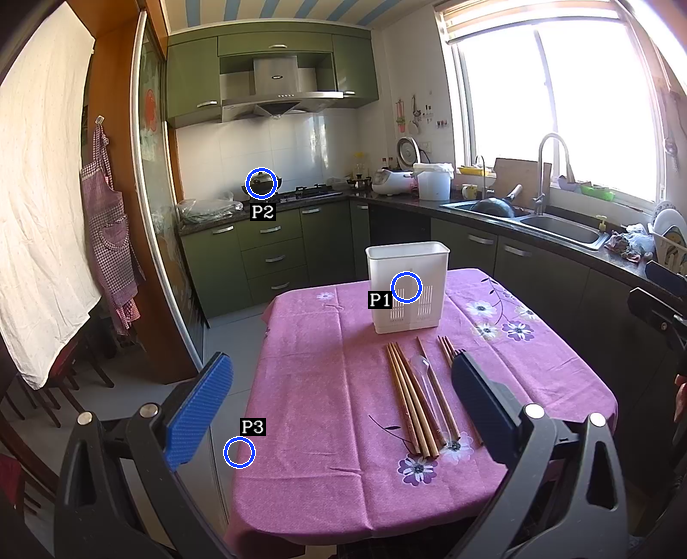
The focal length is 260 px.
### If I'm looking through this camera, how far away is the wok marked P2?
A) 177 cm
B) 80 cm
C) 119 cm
A)

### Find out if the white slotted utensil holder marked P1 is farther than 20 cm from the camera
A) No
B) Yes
B)

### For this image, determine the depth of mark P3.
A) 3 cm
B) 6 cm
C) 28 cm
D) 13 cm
C)

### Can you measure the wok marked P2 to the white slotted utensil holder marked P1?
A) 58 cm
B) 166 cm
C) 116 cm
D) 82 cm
B)

